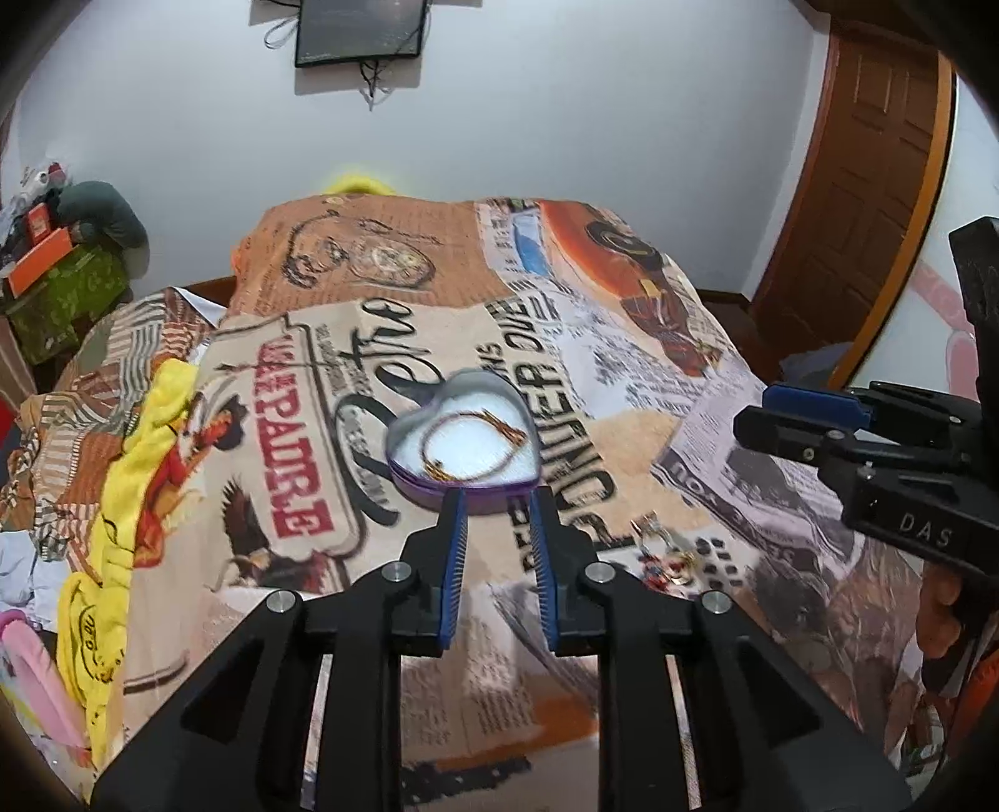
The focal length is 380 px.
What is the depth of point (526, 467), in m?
0.232
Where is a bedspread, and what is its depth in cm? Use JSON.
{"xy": [624, 387], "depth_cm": 31.1}
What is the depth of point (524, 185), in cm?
127.6
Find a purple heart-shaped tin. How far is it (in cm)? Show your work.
Location: (464, 437)
Opposite edges: (410, 499), (526, 403)
Size in pixels = sqrt((526 - 410)^2 + (499 - 403)^2) = 151 px
Real size: about 10.1 cm
Distance = focal length * real size / size in pixels = 380 * 10.1 / 151 = 25.4 cm
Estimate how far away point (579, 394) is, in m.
0.325
